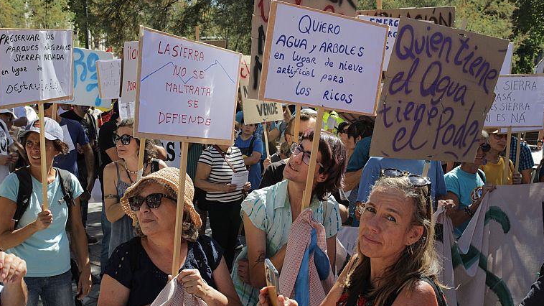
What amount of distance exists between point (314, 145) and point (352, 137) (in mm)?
2593

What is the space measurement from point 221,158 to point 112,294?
306 cm

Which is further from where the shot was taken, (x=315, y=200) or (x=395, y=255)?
(x=315, y=200)

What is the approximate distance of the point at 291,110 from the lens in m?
9.91

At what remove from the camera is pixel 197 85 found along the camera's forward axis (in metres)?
2.95

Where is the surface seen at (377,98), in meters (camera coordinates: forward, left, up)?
(3.37, -0.63, 0.32)

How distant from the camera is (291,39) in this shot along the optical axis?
3110 millimetres

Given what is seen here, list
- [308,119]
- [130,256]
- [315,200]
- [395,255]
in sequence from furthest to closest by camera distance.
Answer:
[308,119] → [315,200] → [130,256] → [395,255]

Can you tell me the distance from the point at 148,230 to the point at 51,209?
132cm

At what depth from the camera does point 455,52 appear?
362 cm

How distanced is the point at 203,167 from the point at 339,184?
2505 millimetres

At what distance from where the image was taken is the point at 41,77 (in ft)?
13.9

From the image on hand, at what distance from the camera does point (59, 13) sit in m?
22.6

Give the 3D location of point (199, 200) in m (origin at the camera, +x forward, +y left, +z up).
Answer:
(5.73, 0.73, -0.49)

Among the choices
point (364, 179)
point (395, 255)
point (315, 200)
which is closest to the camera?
point (395, 255)

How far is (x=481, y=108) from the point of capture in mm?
3752

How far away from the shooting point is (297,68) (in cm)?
313

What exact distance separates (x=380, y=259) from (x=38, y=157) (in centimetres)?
259

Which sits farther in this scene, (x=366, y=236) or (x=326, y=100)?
(x=326, y=100)

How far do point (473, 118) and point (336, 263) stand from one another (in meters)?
1.31

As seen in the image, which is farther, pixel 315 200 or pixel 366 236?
pixel 315 200

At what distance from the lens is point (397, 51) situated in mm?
3439

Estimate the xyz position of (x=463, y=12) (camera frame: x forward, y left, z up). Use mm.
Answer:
(15864, -5378, 3931)
